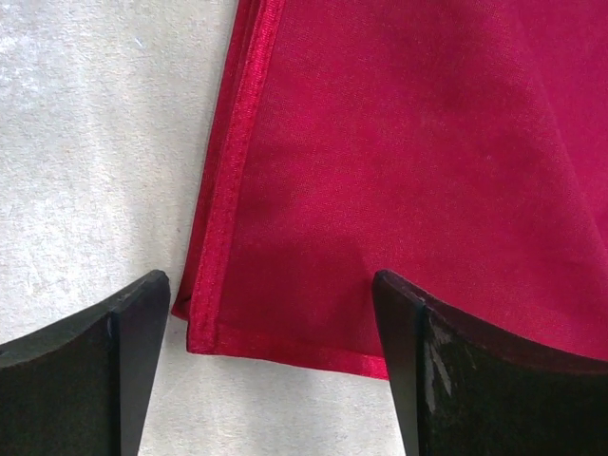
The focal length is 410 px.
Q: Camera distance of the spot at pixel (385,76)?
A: Maybe 151 mm.
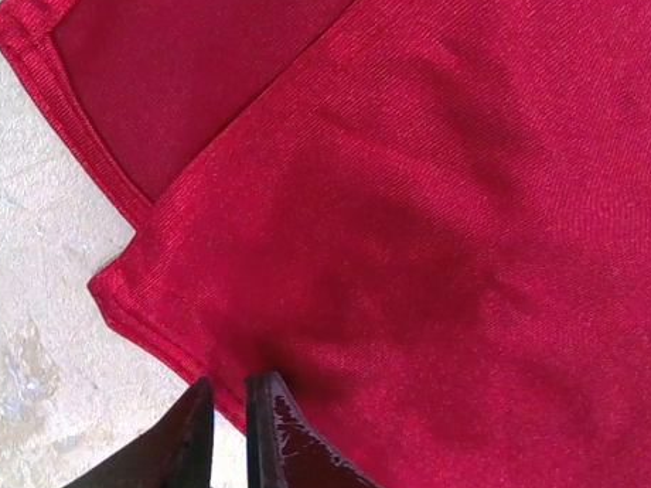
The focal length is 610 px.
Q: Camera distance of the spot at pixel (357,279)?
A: Maybe 135 mm.
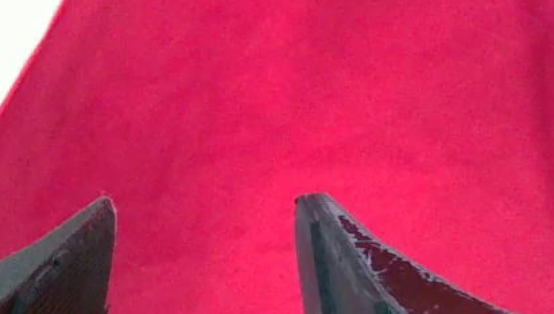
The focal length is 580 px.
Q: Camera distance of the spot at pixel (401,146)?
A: Maybe 274 mm.
